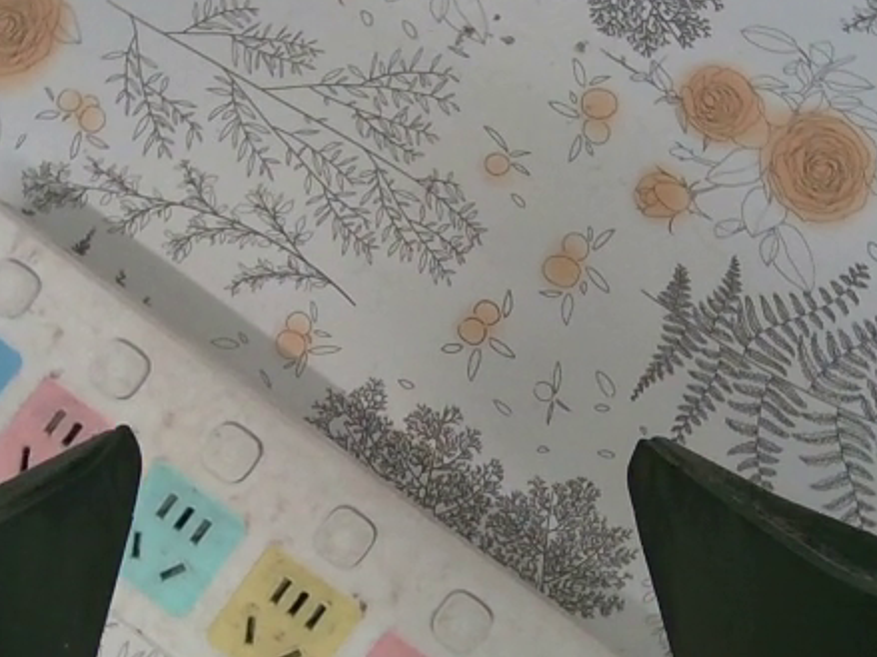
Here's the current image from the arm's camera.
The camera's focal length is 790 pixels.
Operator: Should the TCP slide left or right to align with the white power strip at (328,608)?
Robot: Left, judging by the image.
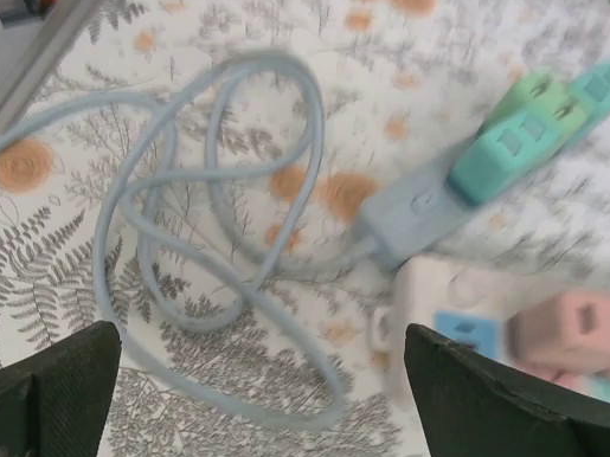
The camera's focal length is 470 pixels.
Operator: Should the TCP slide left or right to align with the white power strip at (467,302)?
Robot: Right, judging by the image.
